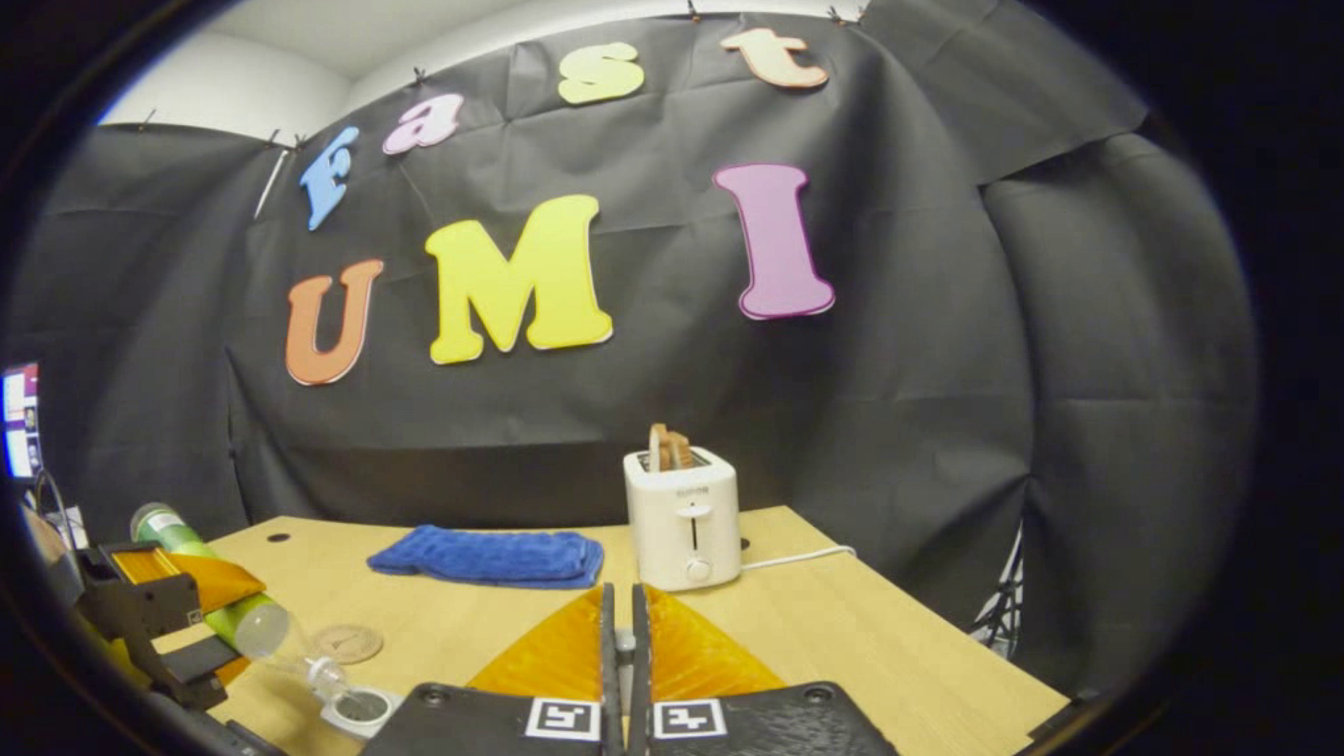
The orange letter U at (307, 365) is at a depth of 73.6 cm.
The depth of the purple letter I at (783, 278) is 58.8 cm.
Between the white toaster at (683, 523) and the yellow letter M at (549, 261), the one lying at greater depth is the yellow letter M.
